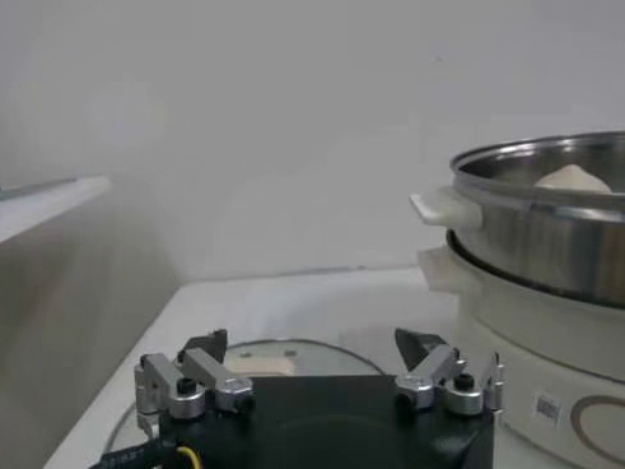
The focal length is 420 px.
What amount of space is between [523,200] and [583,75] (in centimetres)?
47.5

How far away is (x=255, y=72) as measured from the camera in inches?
25.46

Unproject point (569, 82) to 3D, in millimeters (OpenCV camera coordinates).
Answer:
(379, -224, 644)

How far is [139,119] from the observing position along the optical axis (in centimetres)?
67.0

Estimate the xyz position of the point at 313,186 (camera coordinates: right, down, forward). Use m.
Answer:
(0.001, -0.079, 0.700)

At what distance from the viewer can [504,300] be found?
0.331 m

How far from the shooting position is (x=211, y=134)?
67.6cm

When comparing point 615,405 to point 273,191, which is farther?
point 273,191

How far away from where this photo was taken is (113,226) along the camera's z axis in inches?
28.62

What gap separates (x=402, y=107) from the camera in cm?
66.0

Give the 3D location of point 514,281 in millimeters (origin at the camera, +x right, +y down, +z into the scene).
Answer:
(146, 34, 313)

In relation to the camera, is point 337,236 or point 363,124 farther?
point 337,236

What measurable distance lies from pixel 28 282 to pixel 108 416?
48.0 centimetres

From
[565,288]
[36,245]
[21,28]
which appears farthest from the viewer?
[36,245]

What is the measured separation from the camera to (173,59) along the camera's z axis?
642mm

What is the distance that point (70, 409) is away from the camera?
851 millimetres

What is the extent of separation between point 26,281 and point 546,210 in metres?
0.856

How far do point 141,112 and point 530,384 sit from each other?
64.0 centimetres

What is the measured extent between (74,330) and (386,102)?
0.715 meters

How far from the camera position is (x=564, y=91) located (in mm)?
648

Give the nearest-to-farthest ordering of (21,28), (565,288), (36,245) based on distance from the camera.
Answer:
(565,288), (21,28), (36,245)

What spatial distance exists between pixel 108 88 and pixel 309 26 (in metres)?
0.333
